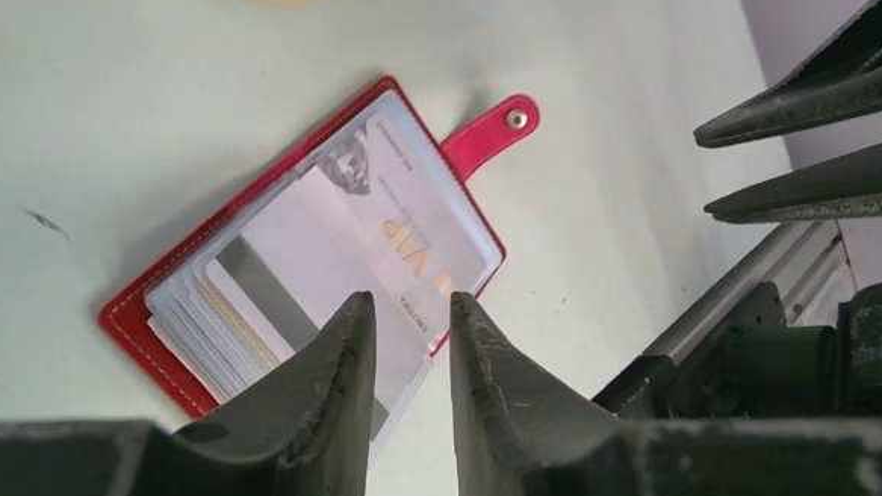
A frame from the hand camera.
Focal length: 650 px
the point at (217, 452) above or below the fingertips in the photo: below
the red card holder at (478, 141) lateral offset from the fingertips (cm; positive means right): 3.1
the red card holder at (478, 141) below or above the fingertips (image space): above
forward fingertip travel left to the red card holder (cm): 15.3
